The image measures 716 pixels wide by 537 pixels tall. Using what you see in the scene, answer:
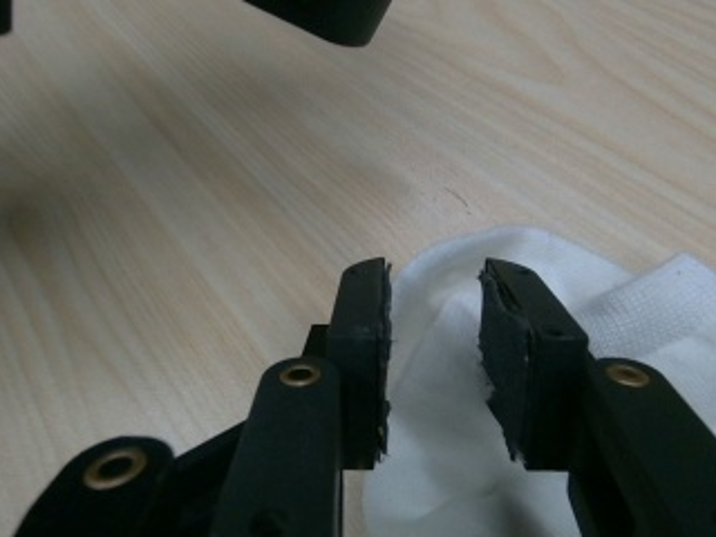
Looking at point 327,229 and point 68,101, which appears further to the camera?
point 68,101

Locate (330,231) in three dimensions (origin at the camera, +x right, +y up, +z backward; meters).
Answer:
(-0.008, 0.011, -0.147)

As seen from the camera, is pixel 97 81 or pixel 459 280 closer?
pixel 459 280

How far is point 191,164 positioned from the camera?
17.0 cm

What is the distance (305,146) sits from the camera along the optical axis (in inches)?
6.51

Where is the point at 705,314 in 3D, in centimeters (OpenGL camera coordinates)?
(6.8, -0.9, -9.0)

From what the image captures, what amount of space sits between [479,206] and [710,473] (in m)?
0.10

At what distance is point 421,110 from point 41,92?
5.97 inches

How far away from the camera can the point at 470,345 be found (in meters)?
0.10

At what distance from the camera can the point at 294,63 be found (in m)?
0.19

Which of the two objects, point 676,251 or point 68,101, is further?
point 68,101

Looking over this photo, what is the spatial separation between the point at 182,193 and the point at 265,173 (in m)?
0.03

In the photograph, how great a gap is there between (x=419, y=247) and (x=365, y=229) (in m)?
0.02

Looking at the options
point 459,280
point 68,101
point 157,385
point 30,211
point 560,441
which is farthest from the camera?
point 68,101

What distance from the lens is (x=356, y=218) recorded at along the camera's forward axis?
14.8 centimetres

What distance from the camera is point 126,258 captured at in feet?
0.51

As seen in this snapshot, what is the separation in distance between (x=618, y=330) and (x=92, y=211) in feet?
0.53

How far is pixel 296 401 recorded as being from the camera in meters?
0.06

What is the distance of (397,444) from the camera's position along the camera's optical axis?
3.73 inches

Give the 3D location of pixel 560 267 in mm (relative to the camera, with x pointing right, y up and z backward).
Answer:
(48, 0, -111)

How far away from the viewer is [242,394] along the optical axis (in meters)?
0.13

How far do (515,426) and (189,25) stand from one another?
208mm

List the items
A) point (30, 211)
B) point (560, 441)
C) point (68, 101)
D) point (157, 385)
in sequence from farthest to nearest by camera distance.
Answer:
point (68, 101) > point (30, 211) > point (157, 385) > point (560, 441)
